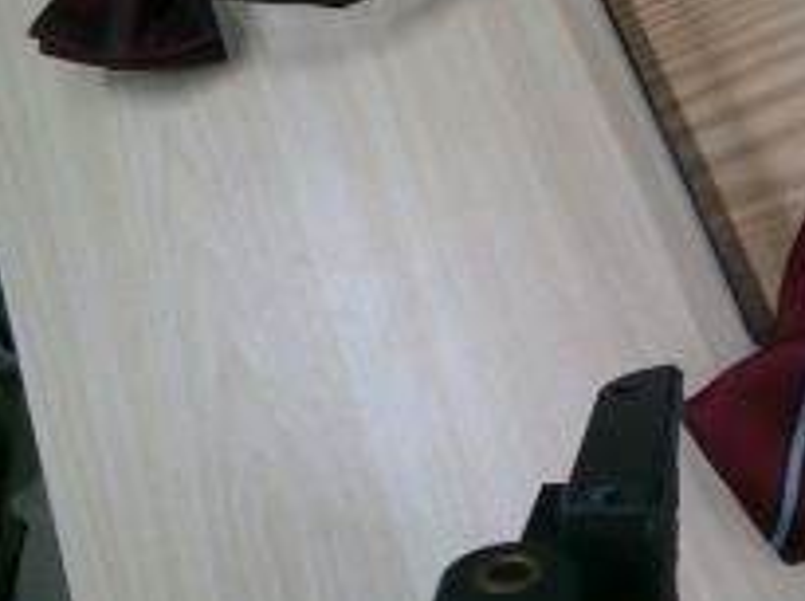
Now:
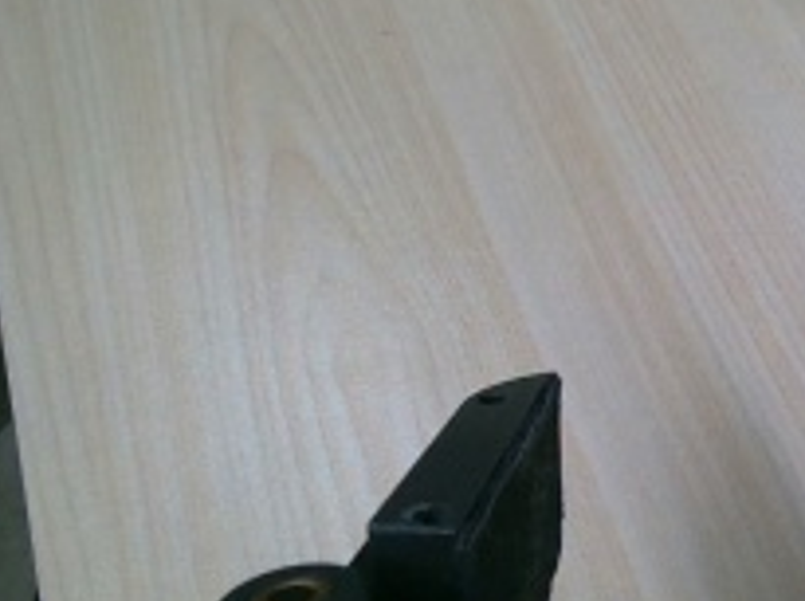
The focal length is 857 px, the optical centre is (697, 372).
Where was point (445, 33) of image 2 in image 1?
[340, 266]
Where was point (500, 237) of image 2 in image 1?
[370, 435]
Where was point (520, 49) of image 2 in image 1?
[391, 285]
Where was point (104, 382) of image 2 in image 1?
[109, 517]
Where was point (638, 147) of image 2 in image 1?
[466, 374]
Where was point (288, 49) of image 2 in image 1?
[229, 267]
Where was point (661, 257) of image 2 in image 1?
[474, 460]
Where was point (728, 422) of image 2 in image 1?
hidden
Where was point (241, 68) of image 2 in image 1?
[195, 280]
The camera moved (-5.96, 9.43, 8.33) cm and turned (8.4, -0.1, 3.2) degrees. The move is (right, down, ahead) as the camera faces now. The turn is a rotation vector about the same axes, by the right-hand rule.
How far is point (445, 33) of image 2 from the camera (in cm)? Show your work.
Match in image 1: (340, 266)
Lens distortion: small
Without the rotation = (340, 266) rotated by (-8.4, 0.1, -3.2) degrees = (342, 412)
Parallax in y = 412 − 33 = 379 px
Pixels from centre = 412 − 372 = 40 px
Depth = (focal length × move down − pixels from centre × move ahead) ÷ parallax = (857 × 9.43 − 40 × 8.33) ÷ 379 = (8081.51 − 333.2) ÷ 379 = 7748.31 ÷ 379 = 20.4 cm
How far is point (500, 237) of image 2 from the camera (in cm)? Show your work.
Match in image 1: (370, 435)
Lens distortion: small
Without the rotation = (370, 435) rotated by (-8.4, 0.1, -3.2) degrees = (372, 582)
Parallax in y = 582 − 237 = 345 px
Pixels from centre = 582 − 372 = 210 px
Depth = (focal length × move down − pixels from centre × move ahead) ÷ parallax = (857 × 9.43 − 210 × 8.33) ÷ 345 = (8081.51 − 1749.3) ÷ 345 = 6332.21 ÷ 345 = 18.4 cm
